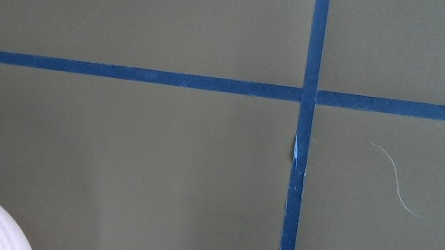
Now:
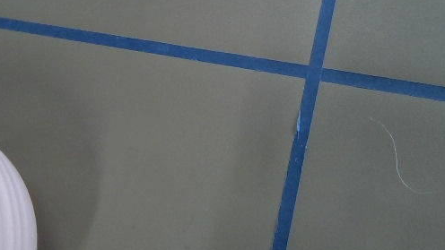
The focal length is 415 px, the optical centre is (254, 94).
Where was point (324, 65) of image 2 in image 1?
[319, 87]
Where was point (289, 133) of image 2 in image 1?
[287, 161]
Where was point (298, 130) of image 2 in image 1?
[295, 157]
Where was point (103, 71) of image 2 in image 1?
[90, 102]
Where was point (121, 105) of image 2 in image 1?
[112, 137]
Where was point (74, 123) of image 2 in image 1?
[66, 158]
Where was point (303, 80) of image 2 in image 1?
[298, 103]
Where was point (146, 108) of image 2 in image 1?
[138, 140]
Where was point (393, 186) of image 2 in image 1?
[395, 211]
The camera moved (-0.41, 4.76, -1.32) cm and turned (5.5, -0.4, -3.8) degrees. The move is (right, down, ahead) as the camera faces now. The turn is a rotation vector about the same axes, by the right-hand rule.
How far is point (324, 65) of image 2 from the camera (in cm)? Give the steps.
In image 1: (319, 87)
Lens distortion: small
With the camera's turn undone = (319, 87) rotated by (-5.5, 0.4, 3.8) degrees = (321, 131)
Disparity in y = 131 - 65 = 66 px
Pixels from centre = 131 - 94 = 37 px
Depth = (focal length * move down - pixels from centre * move ahead) / disparity = (415 * 4.76 - 37 * (-1.32)) / 66 = (1975.4 - (-48.84)) / 66 = 2024.24 / 66 = 30.7 cm
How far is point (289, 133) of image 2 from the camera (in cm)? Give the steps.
In image 1: (287, 161)
Lens distortion: small
With the camera's turn undone = (287, 161) rotated by (-5.5, 0.4, 3.8) degrees = (285, 205)
Disparity in y = 205 - 133 = 72 px
Pixels from centre = 205 - 94 = 111 px
Depth = (focal length * move down - pixels from centre * move ahead) / disparity = (415 * 4.76 - 111 * (-1.32)) / 72 = (1975.4 - (-146.52)) / 72 = 2121.92 / 72 = 29.5 cm
